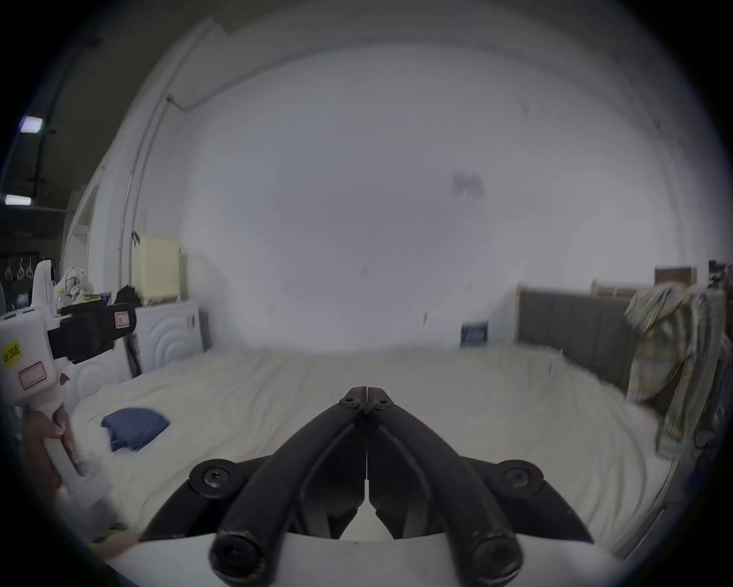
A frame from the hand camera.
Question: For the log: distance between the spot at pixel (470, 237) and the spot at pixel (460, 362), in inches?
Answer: Approx. 29.0 inches.

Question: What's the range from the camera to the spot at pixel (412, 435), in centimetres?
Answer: Approx. 6.7 centimetres.

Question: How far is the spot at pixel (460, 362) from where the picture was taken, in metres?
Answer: Approx. 0.899 metres.

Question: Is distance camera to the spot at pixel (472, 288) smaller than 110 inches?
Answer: Yes.

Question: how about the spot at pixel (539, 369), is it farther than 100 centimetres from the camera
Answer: No.

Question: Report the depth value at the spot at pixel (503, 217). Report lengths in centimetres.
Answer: Approx. 114.5 centimetres.

